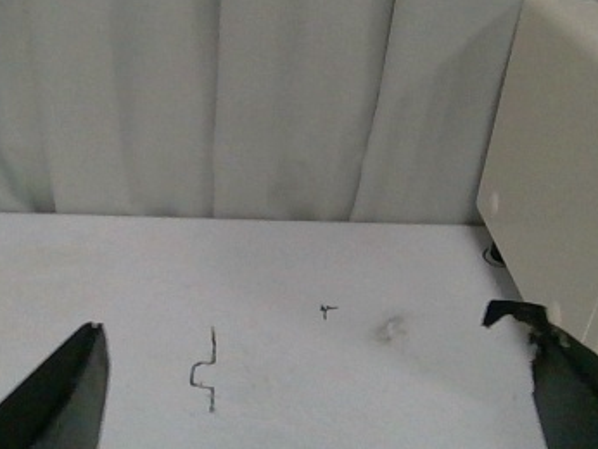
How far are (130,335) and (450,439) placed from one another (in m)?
0.212

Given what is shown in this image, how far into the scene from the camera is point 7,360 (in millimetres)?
437

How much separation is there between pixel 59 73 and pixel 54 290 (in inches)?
6.25

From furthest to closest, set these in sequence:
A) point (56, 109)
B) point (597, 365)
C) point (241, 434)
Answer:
1. point (56, 109)
2. point (241, 434)
3. point (597, 365)

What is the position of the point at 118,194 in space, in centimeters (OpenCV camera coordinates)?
(-14.9, -2.5, 55.9)

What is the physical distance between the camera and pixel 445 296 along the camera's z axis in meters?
0.519

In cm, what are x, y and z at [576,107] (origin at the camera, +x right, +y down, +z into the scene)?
(16.0, -6.8, 40.9)

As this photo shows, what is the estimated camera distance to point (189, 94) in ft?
1.678

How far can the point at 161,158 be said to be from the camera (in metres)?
0.544

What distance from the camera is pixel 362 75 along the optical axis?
1.662 feet

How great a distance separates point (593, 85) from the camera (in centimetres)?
39.0

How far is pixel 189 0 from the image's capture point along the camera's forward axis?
466 millimetres

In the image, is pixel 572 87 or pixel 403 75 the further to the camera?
pixel 403 75

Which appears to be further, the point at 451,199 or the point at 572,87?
the point at 451,199

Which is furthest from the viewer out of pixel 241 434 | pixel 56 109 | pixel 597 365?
pixel 56 109

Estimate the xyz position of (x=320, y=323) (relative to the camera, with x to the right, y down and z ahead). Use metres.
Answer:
(0.014, 0.068, 0.486)

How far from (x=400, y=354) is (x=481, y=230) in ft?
0.565

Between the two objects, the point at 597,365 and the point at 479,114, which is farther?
the point at 479,114

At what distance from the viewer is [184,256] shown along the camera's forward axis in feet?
1.758

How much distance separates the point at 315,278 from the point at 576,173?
0.200m

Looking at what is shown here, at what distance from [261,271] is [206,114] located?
12.8cm

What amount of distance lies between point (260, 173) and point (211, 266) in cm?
8.6

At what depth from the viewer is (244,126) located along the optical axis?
52.5 centimetres
